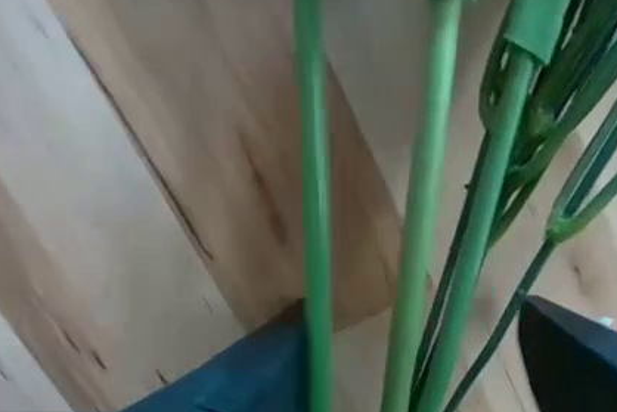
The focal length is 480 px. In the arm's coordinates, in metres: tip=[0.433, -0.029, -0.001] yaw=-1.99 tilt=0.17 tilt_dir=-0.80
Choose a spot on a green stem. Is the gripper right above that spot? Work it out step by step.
Green stem: pixel (523, 65)
Going straight down, the gripper lands at: (428, 316)
Error right in the picture ≈ 0.010 m
Error up in the picture ≈ 0.051 m
Picture right, in the arm's axes = (cos(yaw), sin(yaw)) = (cos(-1.99), sin(-1.99)) = (-0.407, -0.913)
Picture up, in the arm's axes = (-sin(yaw), cos(yaw)) = (0.913, -0.407)
Move = error right * picture right + error up * picture up = 0.010 * (-0.407, -0.913) + 0.051 * (0.913, -0.407) = (0.042, -0.030) m
New position = tip + move = (0.433, -0.029) + (0.042, -0.030) = (0.475, -0.059) m
Distance to move = sqrt(0.042^2 + (-0.030)^2) = 0.052 m
Lined up (within 0.02 m)? 0.052 >= 0.02, so no
